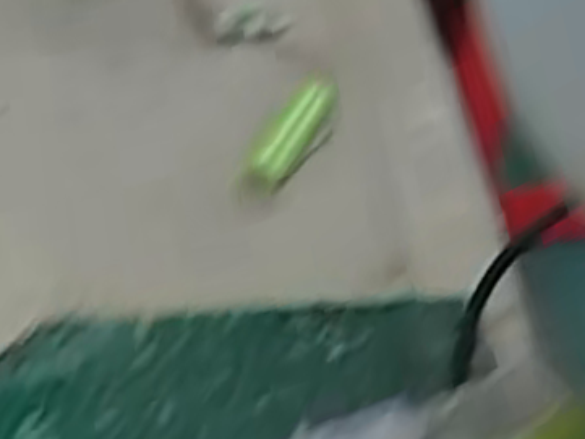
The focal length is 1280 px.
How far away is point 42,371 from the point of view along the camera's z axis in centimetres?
39.4

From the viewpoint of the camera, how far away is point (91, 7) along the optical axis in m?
0.51

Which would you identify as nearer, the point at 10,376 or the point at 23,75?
the point at 10,376

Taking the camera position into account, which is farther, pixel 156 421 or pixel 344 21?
pixel 344 21

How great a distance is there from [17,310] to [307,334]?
14.7cm

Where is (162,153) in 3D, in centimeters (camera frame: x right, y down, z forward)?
(-5.0, -2.6, 49.2)

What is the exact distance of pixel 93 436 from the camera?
15.19 inches

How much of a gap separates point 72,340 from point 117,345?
0.01m

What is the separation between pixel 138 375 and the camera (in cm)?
39.7

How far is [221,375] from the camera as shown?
39.9cm

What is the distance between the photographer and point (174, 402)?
394mm

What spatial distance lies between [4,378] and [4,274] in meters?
0.11

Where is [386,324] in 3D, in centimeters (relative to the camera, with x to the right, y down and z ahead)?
(3.0, 3.3, 41.0)

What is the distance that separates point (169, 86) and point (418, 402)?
165 mm

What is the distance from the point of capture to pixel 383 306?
41.4cm

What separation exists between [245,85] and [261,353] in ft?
0.44

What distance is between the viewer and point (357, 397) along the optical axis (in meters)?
0.39

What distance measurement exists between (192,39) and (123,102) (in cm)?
4.0

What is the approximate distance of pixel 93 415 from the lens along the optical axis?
0.39 m

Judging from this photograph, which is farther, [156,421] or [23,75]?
[23,75]

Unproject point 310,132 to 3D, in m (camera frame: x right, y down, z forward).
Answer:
(0.006, -0.032, 0.466)
